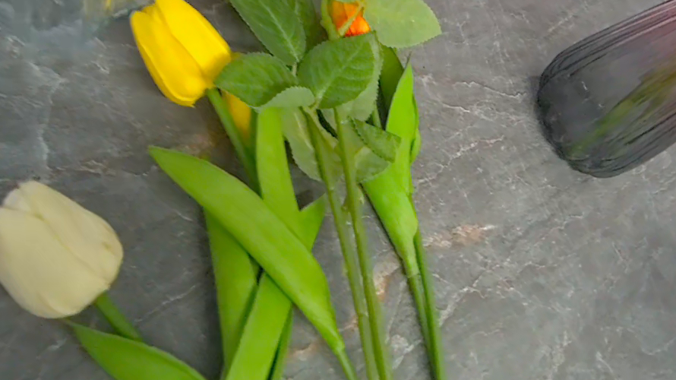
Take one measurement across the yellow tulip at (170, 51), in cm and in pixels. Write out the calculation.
Physical size ≈ 3.2 cm
Edge pixels: (149, 71), (207, 20)
Size in pixels = sqrt((207 - 149)^2 + (71 - 20)^2) = 77 px
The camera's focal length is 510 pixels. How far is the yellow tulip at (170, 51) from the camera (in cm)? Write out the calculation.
Depth = focal length * physical size / size in pixels = 510 * 3.2 / 77 = 21.2 cm
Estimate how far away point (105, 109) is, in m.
0.23
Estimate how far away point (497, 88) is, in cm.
39.5
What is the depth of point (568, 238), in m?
0.38
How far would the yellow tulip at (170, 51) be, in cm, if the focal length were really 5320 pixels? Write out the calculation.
Depth = focal length * physical size / size in pixels = 5320 * 3.2 / 77 = 221.1 cm
